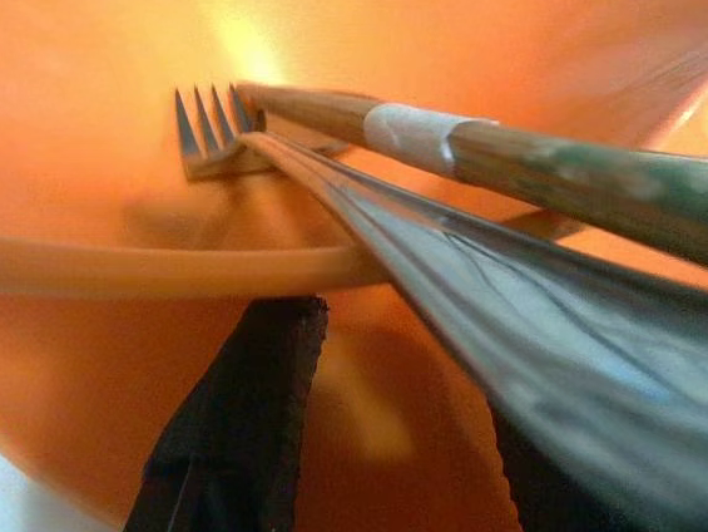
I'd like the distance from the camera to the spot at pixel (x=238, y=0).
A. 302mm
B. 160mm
B
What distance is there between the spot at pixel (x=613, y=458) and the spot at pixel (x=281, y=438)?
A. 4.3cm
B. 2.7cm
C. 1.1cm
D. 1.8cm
A
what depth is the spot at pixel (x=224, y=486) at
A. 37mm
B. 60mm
B
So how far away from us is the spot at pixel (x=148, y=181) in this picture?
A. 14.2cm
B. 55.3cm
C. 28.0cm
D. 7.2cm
A
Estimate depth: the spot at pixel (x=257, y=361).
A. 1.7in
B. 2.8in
B
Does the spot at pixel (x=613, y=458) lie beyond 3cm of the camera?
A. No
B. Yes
B
